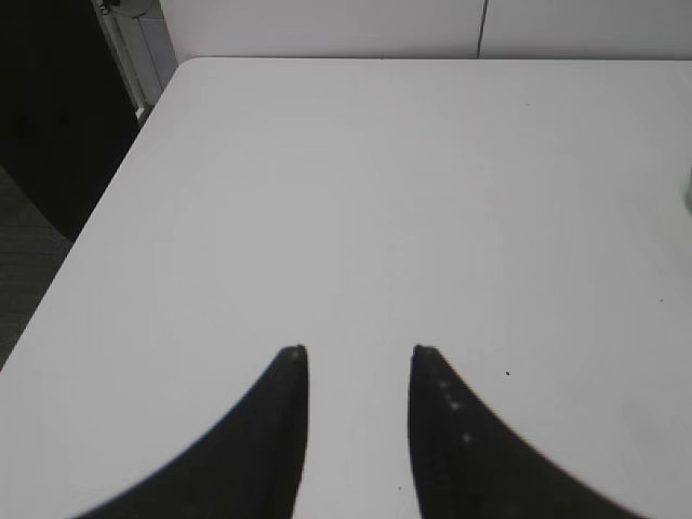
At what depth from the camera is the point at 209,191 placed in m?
0.501

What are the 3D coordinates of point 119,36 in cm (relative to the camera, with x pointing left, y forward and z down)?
(40.7, 96.5, -37.0)

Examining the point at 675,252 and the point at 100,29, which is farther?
the point at 100,29

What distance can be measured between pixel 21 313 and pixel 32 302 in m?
0.036

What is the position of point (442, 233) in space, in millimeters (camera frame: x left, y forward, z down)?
(-82, 449, -7)

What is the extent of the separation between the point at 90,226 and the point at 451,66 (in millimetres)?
428

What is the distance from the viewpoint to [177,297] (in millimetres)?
421

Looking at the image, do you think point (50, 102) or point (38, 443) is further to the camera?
point (50, 102)

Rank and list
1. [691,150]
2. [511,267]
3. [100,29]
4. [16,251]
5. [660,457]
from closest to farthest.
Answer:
[660,457] < [511,267] < [691,150] < [100,29] < [16,251]

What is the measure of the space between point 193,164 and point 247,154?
0.177 feet

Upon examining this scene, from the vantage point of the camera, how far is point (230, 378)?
371mm

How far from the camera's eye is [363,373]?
366 millimetres

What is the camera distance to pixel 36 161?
1058 millimetres

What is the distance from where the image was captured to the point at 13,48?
2.969 ft

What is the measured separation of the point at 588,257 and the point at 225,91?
0.427 metres

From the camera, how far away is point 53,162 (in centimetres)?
107.3

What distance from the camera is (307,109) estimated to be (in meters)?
0.584

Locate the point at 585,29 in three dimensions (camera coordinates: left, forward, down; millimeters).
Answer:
(-273, 612, -242)

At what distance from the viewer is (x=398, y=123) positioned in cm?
55.5

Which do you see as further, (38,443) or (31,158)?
(31,158)

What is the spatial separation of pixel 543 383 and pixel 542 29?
43.5 cm

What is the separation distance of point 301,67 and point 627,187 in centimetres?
38.4

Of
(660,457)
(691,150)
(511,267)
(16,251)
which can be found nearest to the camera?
(660,457)
